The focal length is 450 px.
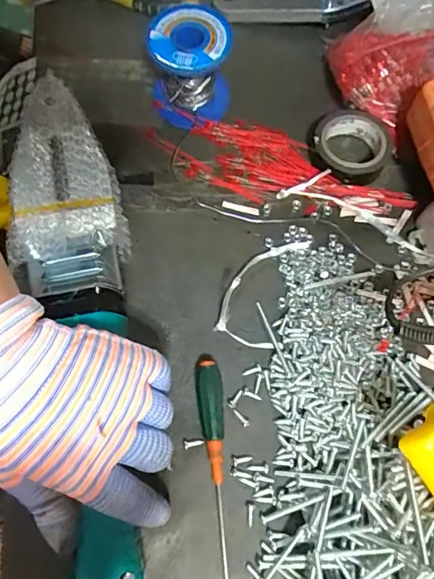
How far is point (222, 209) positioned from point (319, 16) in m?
0.20

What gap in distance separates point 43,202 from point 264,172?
169 mm

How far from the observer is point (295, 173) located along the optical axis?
0.36 m

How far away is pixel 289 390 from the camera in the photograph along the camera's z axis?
0.30 metres

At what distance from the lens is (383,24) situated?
369 mm

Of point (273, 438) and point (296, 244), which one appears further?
point (296, 244)

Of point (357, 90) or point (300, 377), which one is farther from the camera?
point (357, 90)

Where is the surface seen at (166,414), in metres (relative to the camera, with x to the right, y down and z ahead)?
(-0.028, 0.071, 0.251)

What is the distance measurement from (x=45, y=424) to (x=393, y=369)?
0.23 meters

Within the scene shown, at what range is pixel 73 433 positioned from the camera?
8.45 inches

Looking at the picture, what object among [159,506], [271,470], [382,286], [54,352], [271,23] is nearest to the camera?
[54,352]

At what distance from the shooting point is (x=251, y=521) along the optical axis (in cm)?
27.8

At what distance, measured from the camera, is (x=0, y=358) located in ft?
0.70

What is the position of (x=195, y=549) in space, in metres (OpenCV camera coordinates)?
(-0.013, 0.160, 0.272)

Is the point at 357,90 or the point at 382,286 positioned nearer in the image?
the point at 382,286

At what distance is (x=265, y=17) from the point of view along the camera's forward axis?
41.7cm

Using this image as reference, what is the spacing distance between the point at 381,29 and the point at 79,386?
360mm

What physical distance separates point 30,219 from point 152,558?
0.23m

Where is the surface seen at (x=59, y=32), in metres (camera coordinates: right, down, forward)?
(-0.141, -0.229, 0.413)

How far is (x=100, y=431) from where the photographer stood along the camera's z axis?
0.722ft

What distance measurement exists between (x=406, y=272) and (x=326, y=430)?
0.13m

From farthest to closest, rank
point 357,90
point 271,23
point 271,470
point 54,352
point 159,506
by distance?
point 271,23
point 357,90
point 271,470
point 159,506
point 54,352

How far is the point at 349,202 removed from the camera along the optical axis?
0.36m
